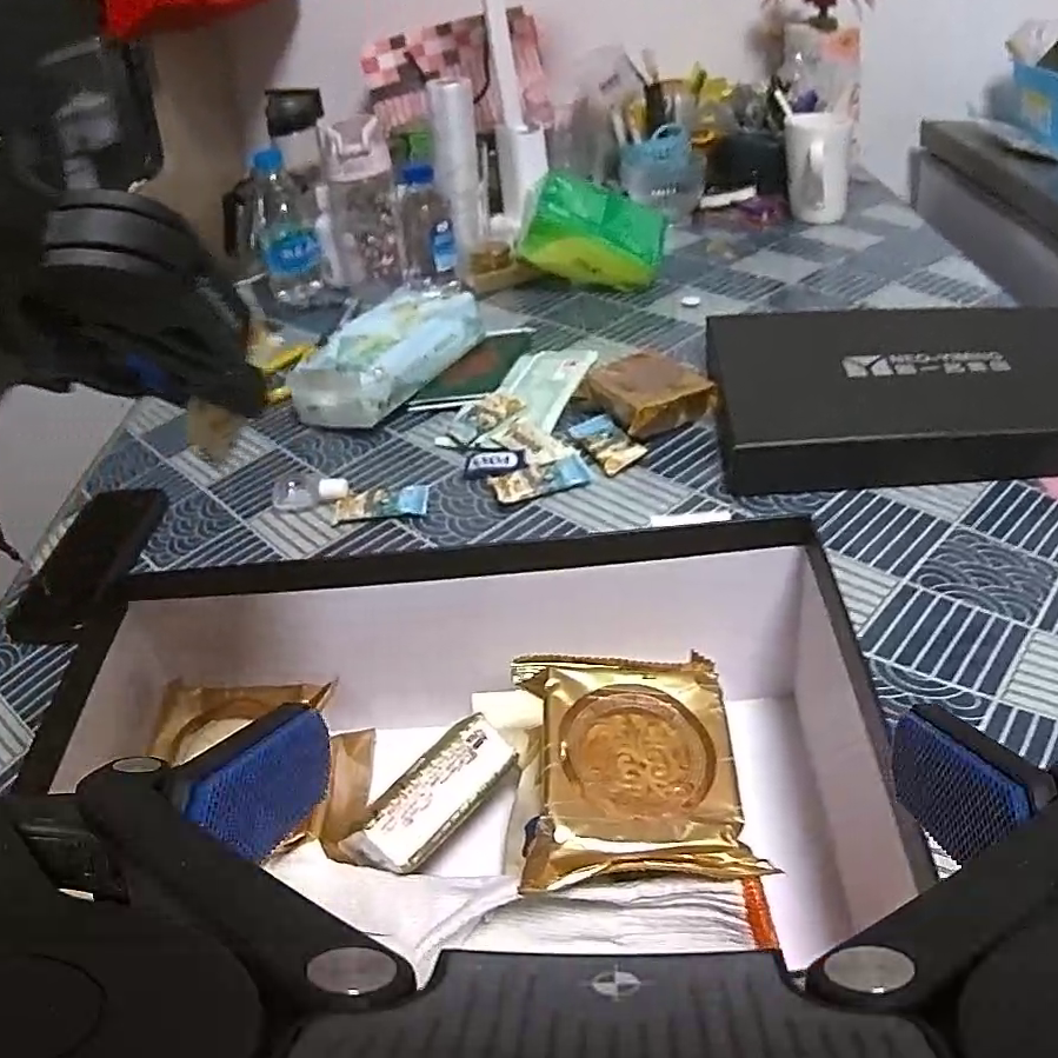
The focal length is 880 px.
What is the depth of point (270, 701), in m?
0.352
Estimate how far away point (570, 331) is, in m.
0.793
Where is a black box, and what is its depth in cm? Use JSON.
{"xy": [872, 396], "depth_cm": 59.1}
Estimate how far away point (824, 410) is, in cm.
57.6
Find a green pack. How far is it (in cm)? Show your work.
Position in the image: (591, 235)
Edge pixels: (534, 213), (660, 261)
Size in pixels = √((660 − 534)² + (261 − 213)²) = 135 px
Actual size ≈ 13.0 cm
Depth = focal length × actual size / size in pixels = 880 × 13.0 / 135 = 84.7 cm
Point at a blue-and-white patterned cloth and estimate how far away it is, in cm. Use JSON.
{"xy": [983, 597], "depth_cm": 47.4}
